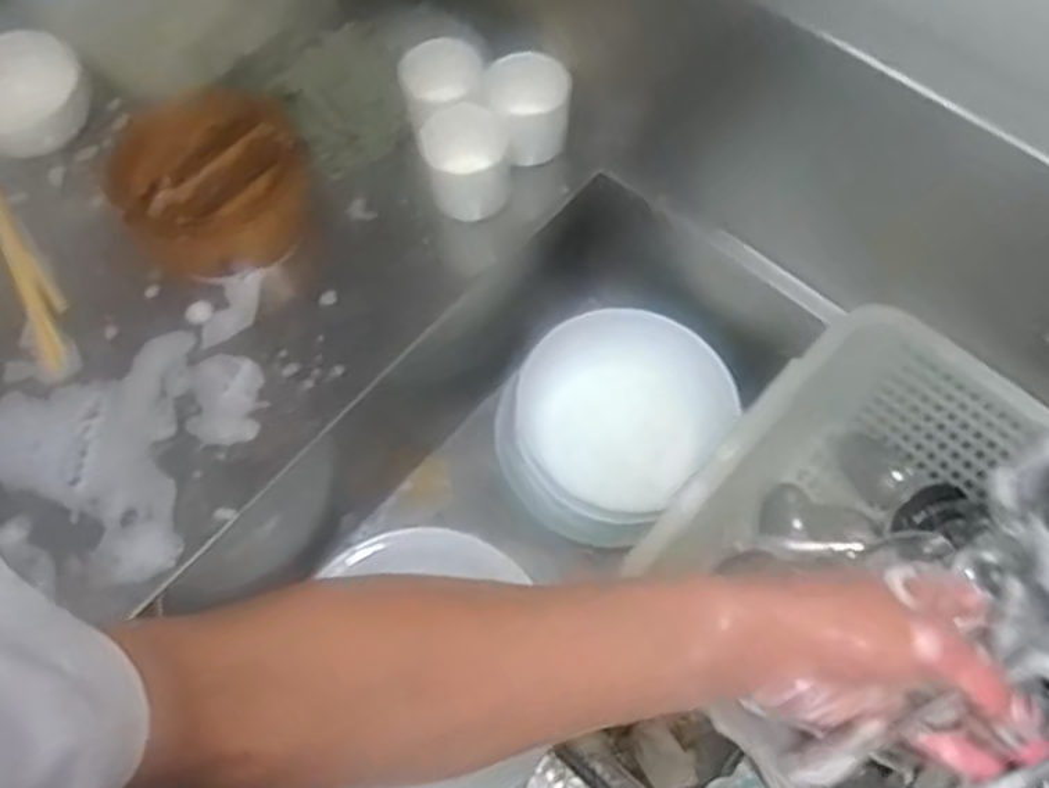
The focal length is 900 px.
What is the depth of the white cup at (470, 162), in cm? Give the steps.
Opposite edges: (464, 101), (464, 222)
True size ≈ 9.4 cm
Apparent size = 222 - 101 = 121 px
Distance from the camera = focal length * true size / apparent size = 900 * 9.4 / 121 = 69.9 cm
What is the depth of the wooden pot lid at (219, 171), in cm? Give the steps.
Opposite edges: (105, 183), (309, 183)
True size ≈ 16.4 cm
Apparent size = 309 - 105 = 204 px
Distance from the camera = focal length * true size / apparent size = 900 * 16.4 / 204 = 72.4 cm
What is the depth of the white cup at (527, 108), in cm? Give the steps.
Opposite edges: (527, 50), (527, 167)
True size ≈ 9.4 cm
Apparent size = 167 - 50 = 117 px
Distance from the camera = focal length * true size / apparent size = 900 * 9.4 / 117 = 72.3 cm
